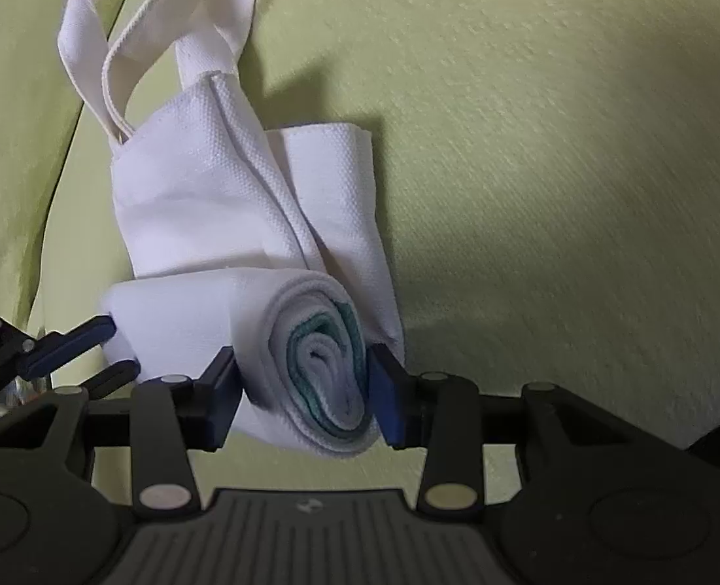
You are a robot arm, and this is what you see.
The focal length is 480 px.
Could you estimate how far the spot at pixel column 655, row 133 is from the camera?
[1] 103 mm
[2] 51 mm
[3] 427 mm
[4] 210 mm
1
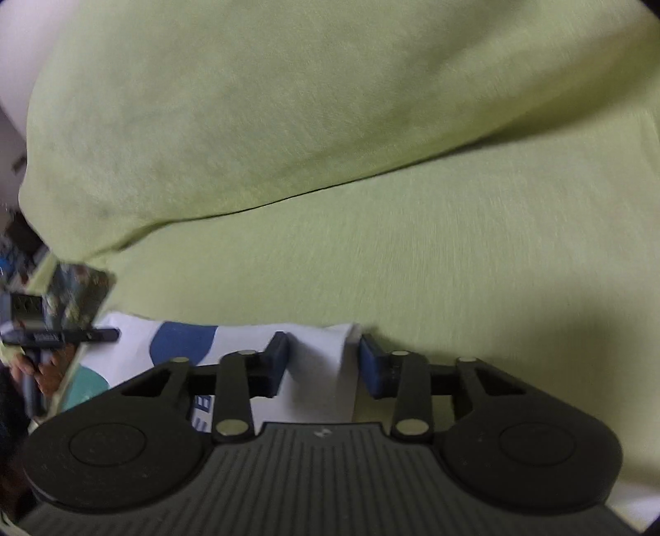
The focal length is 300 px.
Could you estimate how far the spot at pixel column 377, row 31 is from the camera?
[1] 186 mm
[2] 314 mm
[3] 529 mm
1
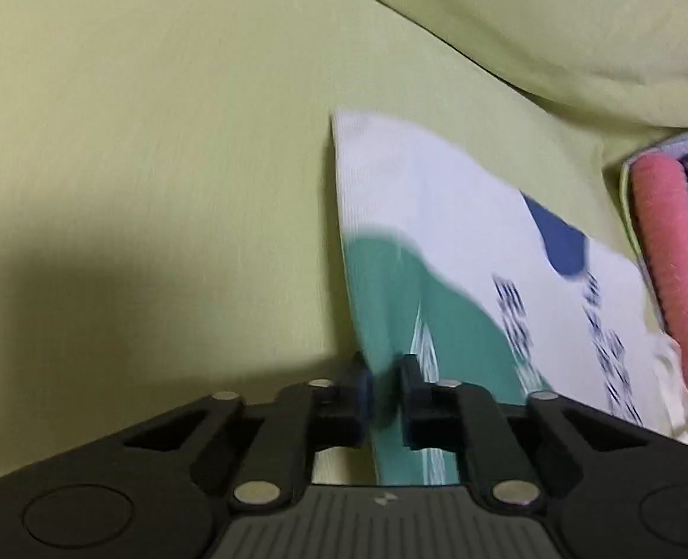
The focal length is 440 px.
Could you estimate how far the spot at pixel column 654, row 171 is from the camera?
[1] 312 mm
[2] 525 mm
2
